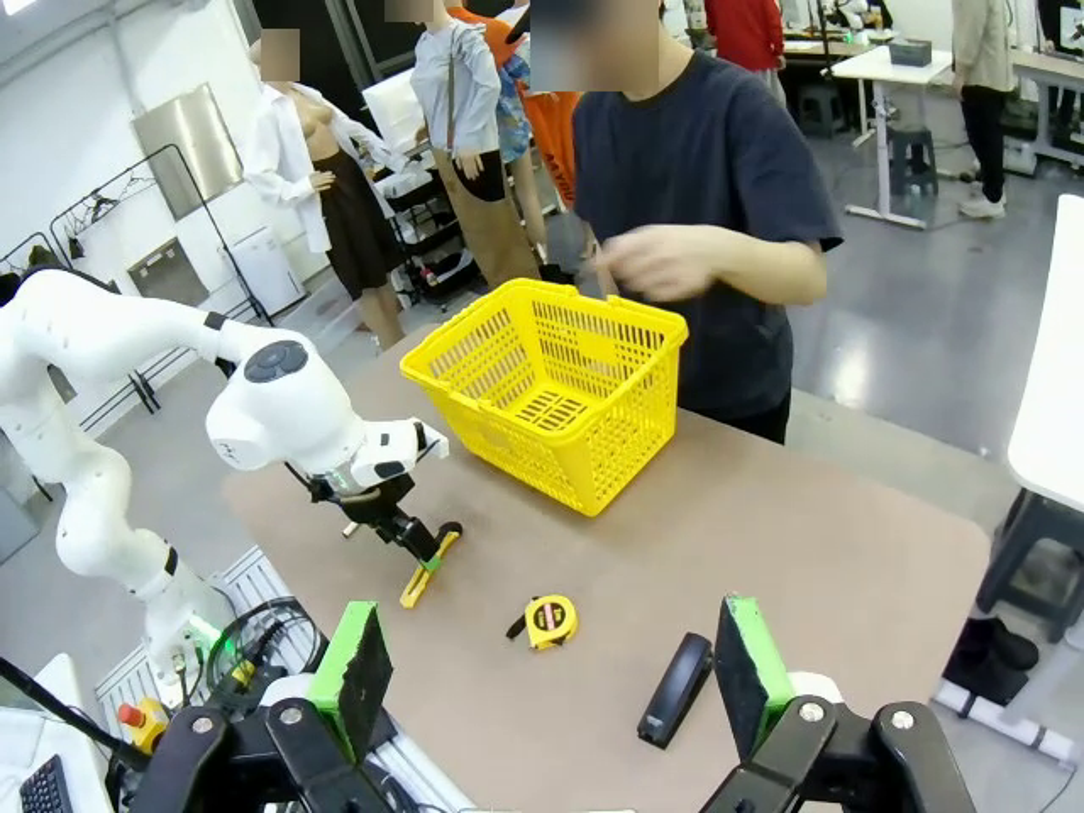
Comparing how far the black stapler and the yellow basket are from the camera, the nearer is the black stapler.
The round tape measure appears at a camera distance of 68.4 cm.
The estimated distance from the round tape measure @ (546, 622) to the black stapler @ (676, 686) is 18.5 cm.
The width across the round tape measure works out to 6.5 cm.
